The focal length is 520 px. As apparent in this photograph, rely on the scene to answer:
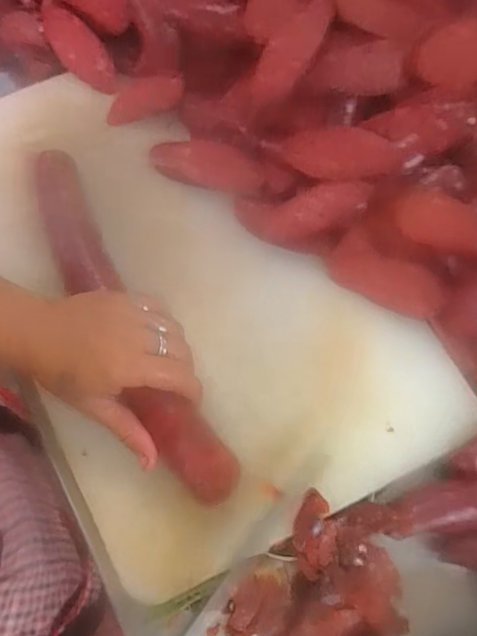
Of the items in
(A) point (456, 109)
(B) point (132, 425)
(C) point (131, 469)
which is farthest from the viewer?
(A) point (456, 109)

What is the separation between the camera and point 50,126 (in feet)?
1.536

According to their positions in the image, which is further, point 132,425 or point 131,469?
point 131,469

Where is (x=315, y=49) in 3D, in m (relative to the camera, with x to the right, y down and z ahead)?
(0.053, -0.194, 0.423)

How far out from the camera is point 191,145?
45.8cm

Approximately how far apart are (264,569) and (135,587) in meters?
0.094

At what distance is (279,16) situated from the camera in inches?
16.92

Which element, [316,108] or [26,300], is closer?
[26,300]

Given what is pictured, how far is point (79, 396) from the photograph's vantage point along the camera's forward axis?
0.324m

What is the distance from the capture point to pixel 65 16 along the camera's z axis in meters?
0.481

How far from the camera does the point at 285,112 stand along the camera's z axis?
17.32 inches

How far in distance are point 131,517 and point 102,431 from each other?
0.217ft

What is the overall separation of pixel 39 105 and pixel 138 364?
291 mm

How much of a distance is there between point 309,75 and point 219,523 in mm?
343

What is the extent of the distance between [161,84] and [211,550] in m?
0.386

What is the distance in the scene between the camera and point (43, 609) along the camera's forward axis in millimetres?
315

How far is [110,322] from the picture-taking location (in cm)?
33.1

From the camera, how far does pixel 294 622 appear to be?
34.0 cm

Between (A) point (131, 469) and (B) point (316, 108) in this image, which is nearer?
(A) point (131, 469)

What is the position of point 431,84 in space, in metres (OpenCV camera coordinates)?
(0.135, -0.163, 0.415)

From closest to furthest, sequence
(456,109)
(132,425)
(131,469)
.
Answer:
1. (132,425)
2. (131,469)
3. (456,109)

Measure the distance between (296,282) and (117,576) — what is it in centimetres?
26.0

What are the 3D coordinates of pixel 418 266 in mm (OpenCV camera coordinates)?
(135, -33, 426)
